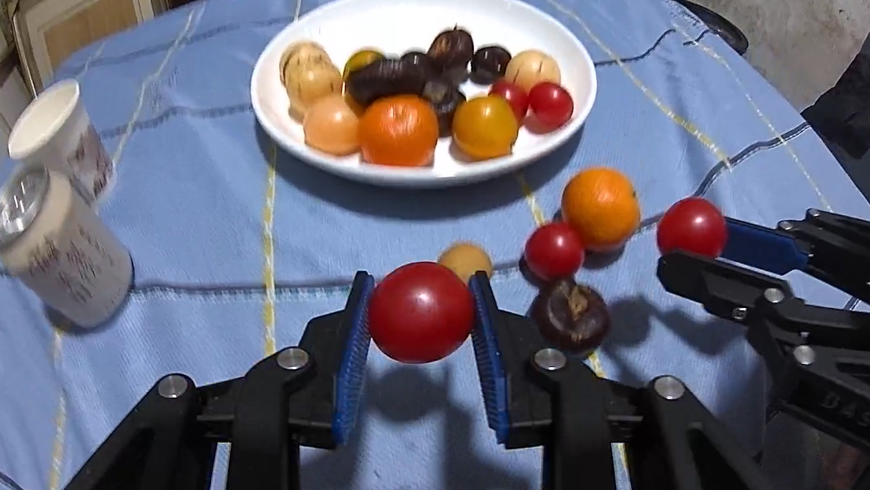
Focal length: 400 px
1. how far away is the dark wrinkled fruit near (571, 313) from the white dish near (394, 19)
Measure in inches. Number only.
12.0
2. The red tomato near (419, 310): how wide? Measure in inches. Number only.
1.1
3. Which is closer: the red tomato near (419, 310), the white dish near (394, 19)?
red tomato
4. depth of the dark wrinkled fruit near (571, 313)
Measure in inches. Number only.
6.5
